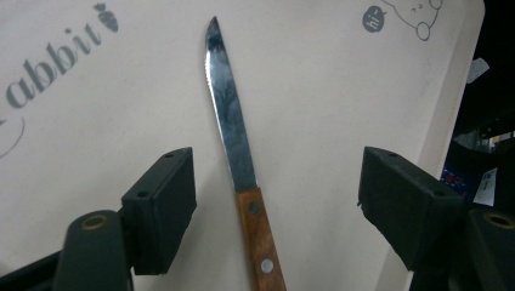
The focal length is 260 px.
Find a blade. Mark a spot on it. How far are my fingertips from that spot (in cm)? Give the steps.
Where the fingertips would meet: pixel (280, 163), depth ≈ 11.4 cm
Blade: pixel (220, 80), depth ≈ 15.7 cm
Forward = object depth - fingertip depth = 15.7 - 11.4 = 4.3 cm
Right of the fingertips ≈ -3.2 cm
Down from the fingertips ≈ -4.6 cm
Total distance = √(forward² + right² + down²) = √(4.3² + (-3.2)² + (-4.6)²) = 7.1 cm
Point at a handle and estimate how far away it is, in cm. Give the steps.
Location: (267, 273)
Opposite edges: (247, 245), (273, 238)
Size in pixels = √((273 - 247)² + (245 - 238)²) = 27 px
Real size ≈ 1.4 cm
Depth = focal length × real size / size in pixels = 260 × 1.4 / 27 = 13.5 cm
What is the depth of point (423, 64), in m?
0.215
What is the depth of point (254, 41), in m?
0.174
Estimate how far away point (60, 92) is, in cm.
13.1
